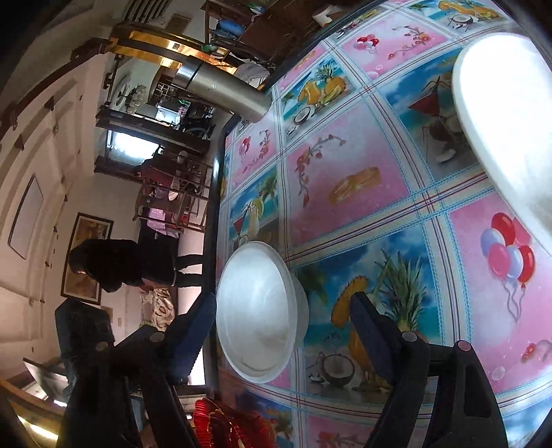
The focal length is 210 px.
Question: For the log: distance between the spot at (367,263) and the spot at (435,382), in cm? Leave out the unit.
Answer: 10.1

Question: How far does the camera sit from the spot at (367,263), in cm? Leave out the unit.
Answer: 14.4

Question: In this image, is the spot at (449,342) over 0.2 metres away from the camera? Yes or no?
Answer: no

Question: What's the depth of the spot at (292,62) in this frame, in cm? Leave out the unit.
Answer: 30.9

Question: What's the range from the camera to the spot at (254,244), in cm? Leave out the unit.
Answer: 18.7

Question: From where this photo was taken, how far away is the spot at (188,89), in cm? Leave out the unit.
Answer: 27.1

